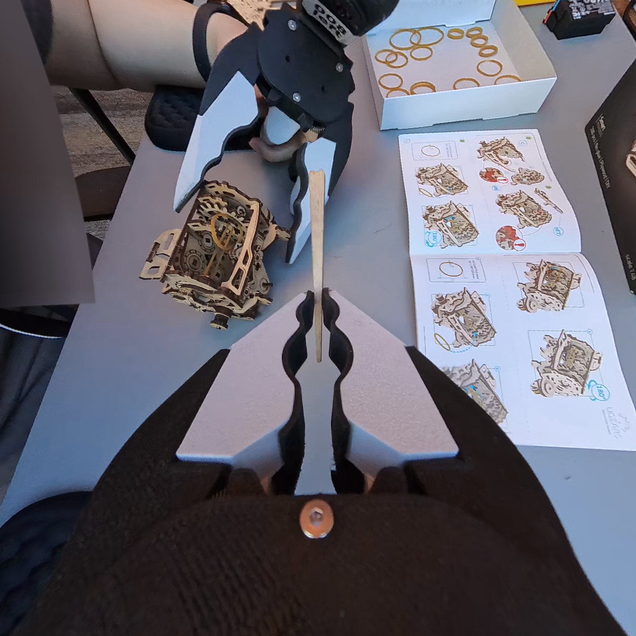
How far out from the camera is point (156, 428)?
0.231 ft

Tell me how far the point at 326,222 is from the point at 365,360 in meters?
0.216

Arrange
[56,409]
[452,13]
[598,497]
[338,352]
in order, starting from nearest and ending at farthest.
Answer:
[338,352] < [598,497] < [56,409] < [452,13]

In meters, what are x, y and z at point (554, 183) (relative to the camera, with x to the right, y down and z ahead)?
(0.222, -0.127, 0.268)

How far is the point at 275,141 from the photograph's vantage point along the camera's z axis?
0.800 feet

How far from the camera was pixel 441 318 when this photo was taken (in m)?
0.228

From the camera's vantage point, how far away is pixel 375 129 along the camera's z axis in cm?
31.8

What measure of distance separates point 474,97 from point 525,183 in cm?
10.3

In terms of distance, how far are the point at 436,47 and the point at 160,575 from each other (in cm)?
52.4

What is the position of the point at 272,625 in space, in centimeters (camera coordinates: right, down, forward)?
(-0.6, 4.2, 3.9)

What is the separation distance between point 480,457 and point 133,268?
1.023ft

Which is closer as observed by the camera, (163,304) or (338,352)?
(338,352)

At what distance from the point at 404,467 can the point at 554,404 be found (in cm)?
20.4

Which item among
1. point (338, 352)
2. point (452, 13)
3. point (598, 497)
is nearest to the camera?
point (338, 352)

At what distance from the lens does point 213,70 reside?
190 mm

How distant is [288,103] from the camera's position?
0.215 m

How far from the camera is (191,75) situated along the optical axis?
1.036 feet

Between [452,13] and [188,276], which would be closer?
[188,276]

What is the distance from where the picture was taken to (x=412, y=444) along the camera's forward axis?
0.066m

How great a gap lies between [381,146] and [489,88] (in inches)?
4.39

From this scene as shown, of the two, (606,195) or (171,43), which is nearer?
(606,195)

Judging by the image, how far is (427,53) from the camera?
0.357 m

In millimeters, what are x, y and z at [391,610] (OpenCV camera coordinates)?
(10, 41, 40)
